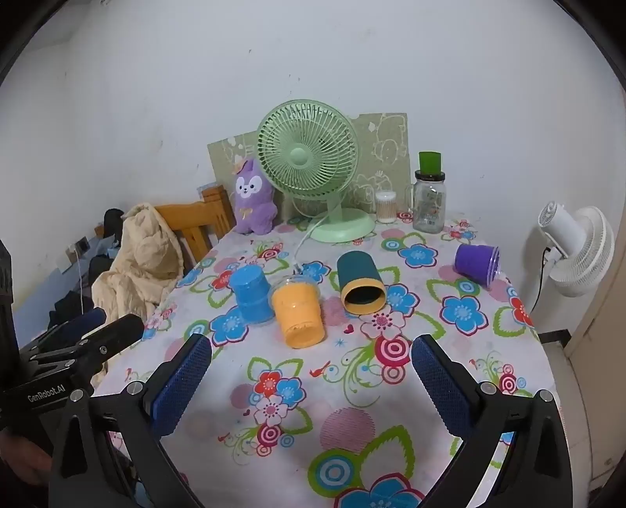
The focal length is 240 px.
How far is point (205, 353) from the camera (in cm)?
10.3
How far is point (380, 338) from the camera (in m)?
0.307
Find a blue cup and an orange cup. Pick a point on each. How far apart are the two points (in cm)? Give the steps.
Blue cup: at (249, 283), depth ≈ 33.7 cm
Orange cup: at (294, 299), depth ≈ 31.4 cm
Gap across the image ≈ 7.0 cm
Depth gap = 33.7 - 31.4 = 2.3 cm
Distance = sqrt(gap across the image^2 + depth gap^2) = sqrt(7.0^2 + 2.3^2) = 7.4 cm
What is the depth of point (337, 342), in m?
0.319
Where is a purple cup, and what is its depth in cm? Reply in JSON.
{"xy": [474, 262], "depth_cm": 33.3}
